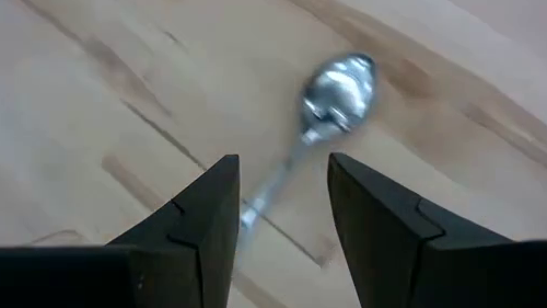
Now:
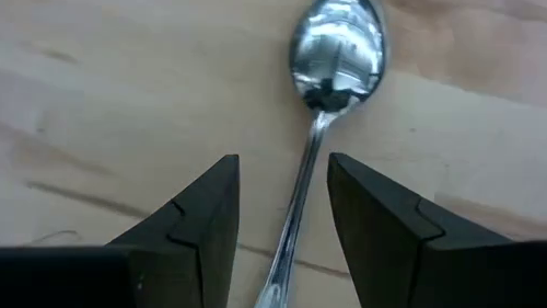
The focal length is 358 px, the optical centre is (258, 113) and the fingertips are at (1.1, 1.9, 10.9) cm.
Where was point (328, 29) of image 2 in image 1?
[340, 77]
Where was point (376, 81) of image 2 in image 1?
[358, 124]
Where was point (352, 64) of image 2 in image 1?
[345, 106]
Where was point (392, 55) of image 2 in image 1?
[373, 110]
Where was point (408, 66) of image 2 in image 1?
[382, 122]
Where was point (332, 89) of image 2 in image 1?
[325, 118]
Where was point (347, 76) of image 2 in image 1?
[338, 113]
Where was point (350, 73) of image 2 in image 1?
[341, 113]
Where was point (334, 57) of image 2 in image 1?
[335, 97]
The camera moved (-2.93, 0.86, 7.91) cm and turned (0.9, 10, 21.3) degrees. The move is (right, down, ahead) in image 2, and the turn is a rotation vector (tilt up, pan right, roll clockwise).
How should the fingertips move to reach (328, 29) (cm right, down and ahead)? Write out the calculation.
In image 1: (340, 77)
Lens distortion: small
Corrected for the turn = (340, 77) rotated by (-0.9, -10, -21.3) degrees = (260, 68)
Parallax in x = 260 - 328 = -68 px
Pixels from centre = 260 - 258 = 2 px
Depth = (focal length * move right - pixels from centre * move ahead) / parallax = (358 * (-2.93) - 2 * 7.91) / (-68) = (-1048.94 - 15.82) / (-68) = -1064.76 / (-68) = 15.7 cm
Right of the camera = (x - centre x) * depth / focal length = (328 - 258) * 15.7 / 358 = 3.1 cm
Down from the camera = (y - centre y) * depth / focal length = (29 - 113) * 15.7 / 358 = -3.7 cm
From the fingertips = (right, down, depth) - fingertips = (3.1, -3.7, 15.7) - (1.1, 1.9, 10.9) = (2.0, -5.6, 4.8) cm
Between the fingers? no
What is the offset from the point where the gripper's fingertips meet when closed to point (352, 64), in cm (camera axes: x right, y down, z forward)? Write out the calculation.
In image 1: (345, 106)
Lens distortion: small
Corrected for the turn = (345, 106) rotated by (-0.9, -10, -21.3) degrees = (275, 93)
Parallax in x = 275 - 352 = -77 px
Pixels from centre = 275 - 258 = 17 px
Depth = (focal length * move right - pixels from centre * move ahead) / parallax = (358 * (-2.93) - 17 * 7.91) / (-77) = (-1048.94 - 134.47) / (-77) = -1183.41 / (-77) = 15.4 cm
Right of the camera = (x - centre x) * depth / focal length = (352 - 258) * 15.4 / 358 = 4.0 cm
Down from the camera = (y - centre y) * depth / focal length = (64 - 113) * 15.4 / 358 = -2.1 cm
From the fingertips = (right, down, depth) - fingertips = (4.0, -2.1, 15.4) - (1.1, 1.9, 10.9) = (2.9, -4.0, 4.5) cm
Between the fingers? no
